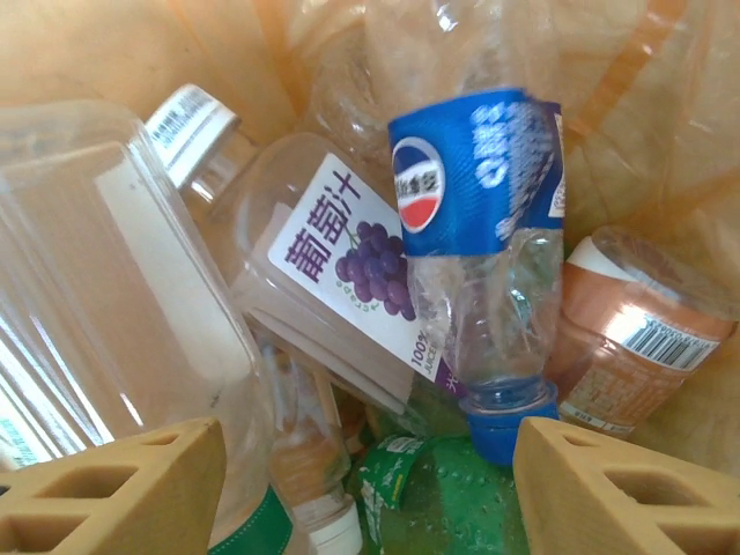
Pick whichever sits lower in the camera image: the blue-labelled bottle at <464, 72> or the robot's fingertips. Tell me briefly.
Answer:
The robot's fingertips are lower in the camera image.
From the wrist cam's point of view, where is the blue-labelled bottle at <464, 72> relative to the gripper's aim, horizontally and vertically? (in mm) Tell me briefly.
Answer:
I'd say 24 mm right and 66 mm up.
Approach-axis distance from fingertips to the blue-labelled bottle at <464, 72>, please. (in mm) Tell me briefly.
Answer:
Something like 64 mm.
